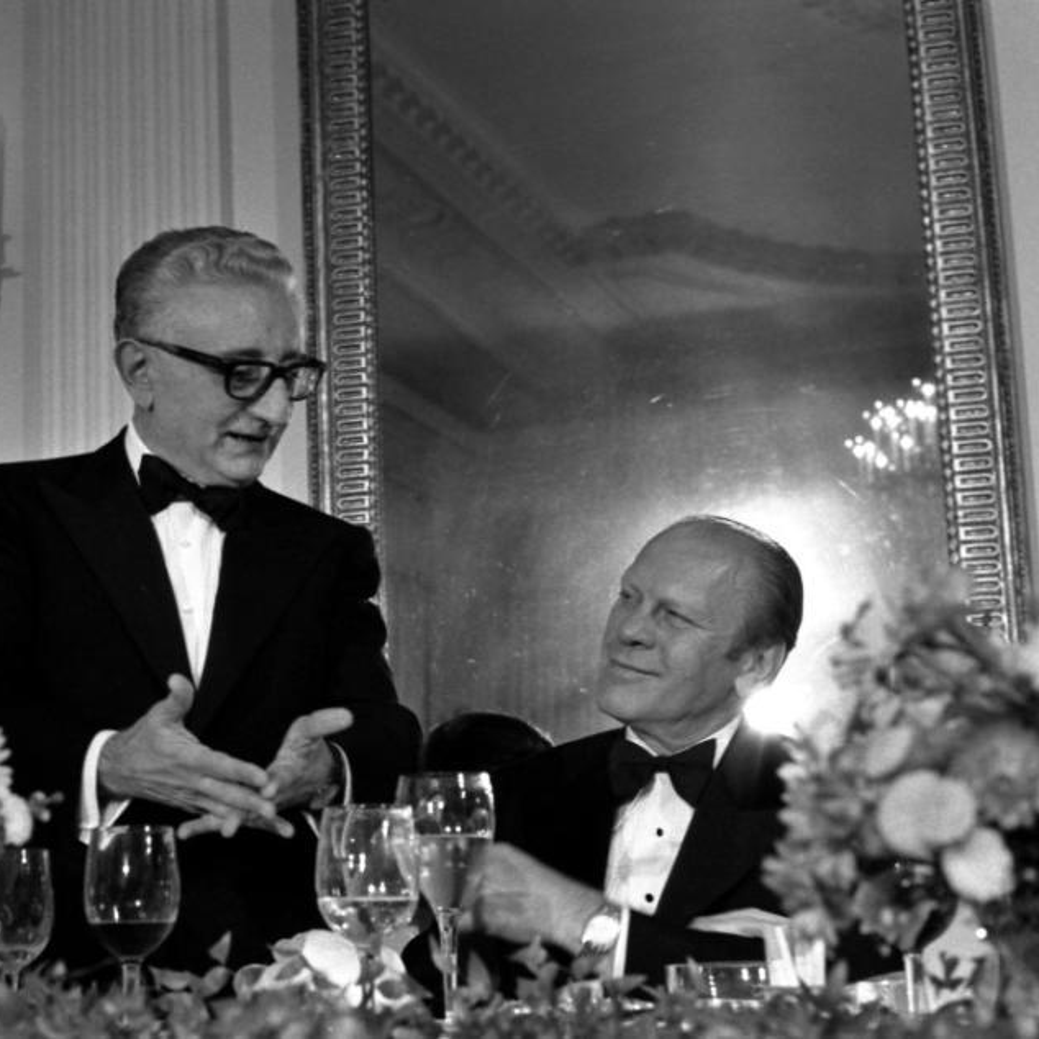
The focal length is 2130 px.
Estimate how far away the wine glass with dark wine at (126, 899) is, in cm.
188.5
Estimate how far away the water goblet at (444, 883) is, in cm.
195.5
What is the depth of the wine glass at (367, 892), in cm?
189.2
